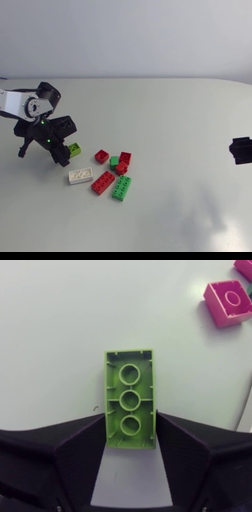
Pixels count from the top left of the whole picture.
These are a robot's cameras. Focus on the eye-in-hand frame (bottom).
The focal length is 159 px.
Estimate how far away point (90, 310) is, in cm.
12.9
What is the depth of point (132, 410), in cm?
9.3
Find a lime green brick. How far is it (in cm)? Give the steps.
Pixel: (129, 386)
Edges: (128, 350), (131, 448)
Size in pixels = √((131 - 128)² + (448 - 350)²) = 98 px
Real size ≈ 6.2 cm
Depth = focal length × real size / size in pixels = 159 × 6.2 / 98 = 10.1 cm
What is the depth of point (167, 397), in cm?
11.4
